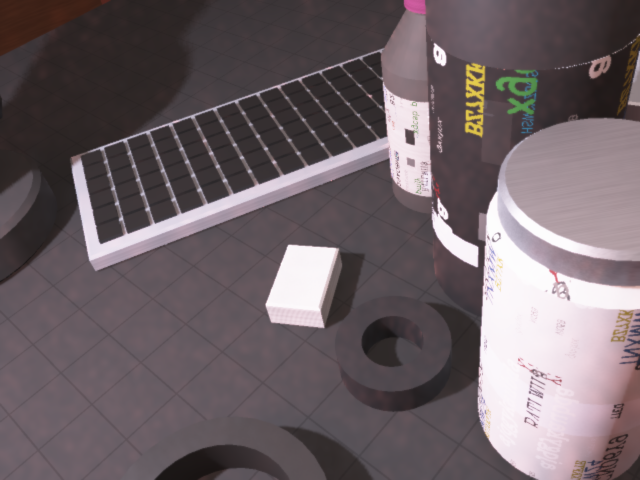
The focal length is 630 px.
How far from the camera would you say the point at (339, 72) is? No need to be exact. 0.53 m
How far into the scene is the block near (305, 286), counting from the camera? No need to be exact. 0.36 m
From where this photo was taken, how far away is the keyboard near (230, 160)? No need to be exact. 0.46 m
